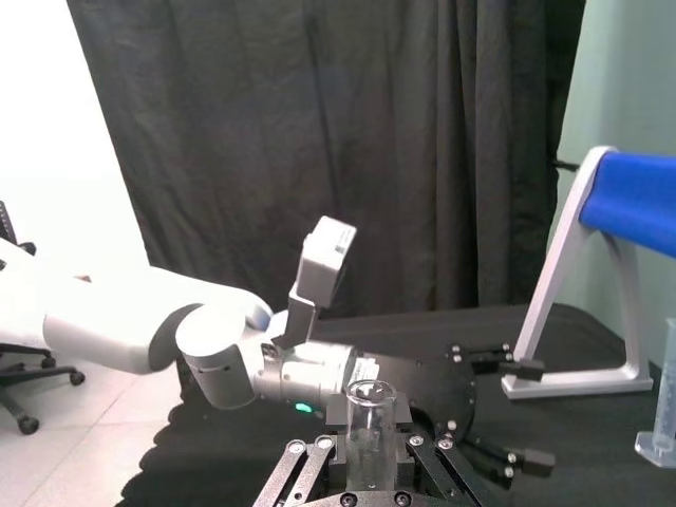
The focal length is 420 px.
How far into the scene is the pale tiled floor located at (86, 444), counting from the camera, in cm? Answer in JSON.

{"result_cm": 148.5}

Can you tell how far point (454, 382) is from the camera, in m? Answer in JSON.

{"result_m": 0.315}

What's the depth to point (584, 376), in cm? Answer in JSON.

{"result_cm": 48.0}

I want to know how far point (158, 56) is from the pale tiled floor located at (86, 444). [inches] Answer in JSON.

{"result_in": 52.8}

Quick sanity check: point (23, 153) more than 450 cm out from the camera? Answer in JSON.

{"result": false}

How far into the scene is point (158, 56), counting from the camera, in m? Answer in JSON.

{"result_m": 1.155}

